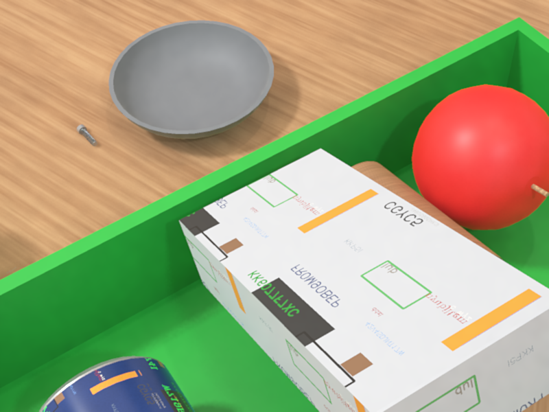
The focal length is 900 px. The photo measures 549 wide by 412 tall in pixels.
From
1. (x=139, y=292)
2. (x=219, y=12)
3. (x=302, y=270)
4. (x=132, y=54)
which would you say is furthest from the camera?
(x=219, y=12)

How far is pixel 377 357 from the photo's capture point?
325 mm

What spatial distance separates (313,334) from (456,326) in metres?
0.05

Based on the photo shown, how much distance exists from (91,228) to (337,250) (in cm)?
21.9

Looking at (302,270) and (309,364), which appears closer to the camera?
(309,364)

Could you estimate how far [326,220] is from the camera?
1.343 feet

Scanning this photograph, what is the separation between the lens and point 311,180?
443 mm

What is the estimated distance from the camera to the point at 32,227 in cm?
55.8

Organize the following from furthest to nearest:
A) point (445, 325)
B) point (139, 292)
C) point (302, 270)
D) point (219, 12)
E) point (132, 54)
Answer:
point (219, 12), point (132, 54), point (139, 292), point (302, 270), point (445, 325)

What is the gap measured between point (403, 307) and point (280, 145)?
0.17m

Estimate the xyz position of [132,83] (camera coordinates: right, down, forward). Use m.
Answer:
(-0.098, -0.084, 0.618)

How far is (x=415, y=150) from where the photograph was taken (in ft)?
1.62

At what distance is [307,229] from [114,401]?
115 mm

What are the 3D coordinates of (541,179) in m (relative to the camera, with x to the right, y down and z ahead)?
(0.140, -0.014, 0.471)

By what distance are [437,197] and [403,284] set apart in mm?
136

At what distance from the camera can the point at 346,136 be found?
512 mm

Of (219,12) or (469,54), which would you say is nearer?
(469,54)

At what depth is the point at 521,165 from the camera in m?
0.46

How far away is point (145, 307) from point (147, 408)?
121 mm

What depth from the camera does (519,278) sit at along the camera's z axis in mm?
341

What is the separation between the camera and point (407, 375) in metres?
0.31

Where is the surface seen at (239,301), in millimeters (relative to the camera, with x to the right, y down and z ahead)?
(-16, 43, 407)

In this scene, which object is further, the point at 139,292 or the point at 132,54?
the point at 132,54
